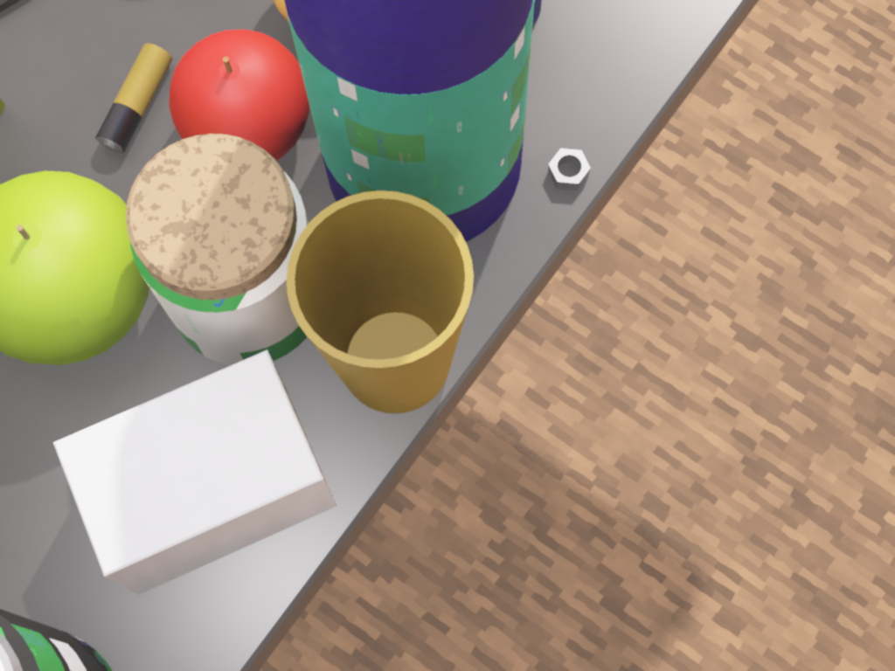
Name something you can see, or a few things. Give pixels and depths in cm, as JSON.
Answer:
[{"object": "box", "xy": [194, 475], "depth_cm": 55.7}, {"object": "jar", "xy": [218, 245], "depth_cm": 53.9}]

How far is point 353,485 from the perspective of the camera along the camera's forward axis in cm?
61.6

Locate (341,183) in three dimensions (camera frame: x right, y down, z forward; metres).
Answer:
(-0.044, -0.064, 0.609)

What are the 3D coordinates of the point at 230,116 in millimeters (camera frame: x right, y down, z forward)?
(-91, -91, 610)

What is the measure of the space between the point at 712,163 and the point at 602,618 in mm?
479

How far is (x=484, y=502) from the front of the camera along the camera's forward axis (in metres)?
1.409

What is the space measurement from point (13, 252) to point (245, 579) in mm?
162

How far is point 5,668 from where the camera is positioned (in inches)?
18.00

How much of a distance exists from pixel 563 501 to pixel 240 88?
0.864 m

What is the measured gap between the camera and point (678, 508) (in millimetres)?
1404

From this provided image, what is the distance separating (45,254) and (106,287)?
2.7cm

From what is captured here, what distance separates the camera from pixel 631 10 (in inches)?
26.69

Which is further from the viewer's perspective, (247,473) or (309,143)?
(309,143)

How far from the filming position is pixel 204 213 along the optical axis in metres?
0.543

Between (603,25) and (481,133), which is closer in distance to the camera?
(481,133)

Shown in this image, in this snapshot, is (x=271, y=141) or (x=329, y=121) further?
(x=271, y=141)

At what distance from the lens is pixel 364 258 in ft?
1.898

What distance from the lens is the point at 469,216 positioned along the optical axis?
619 mm
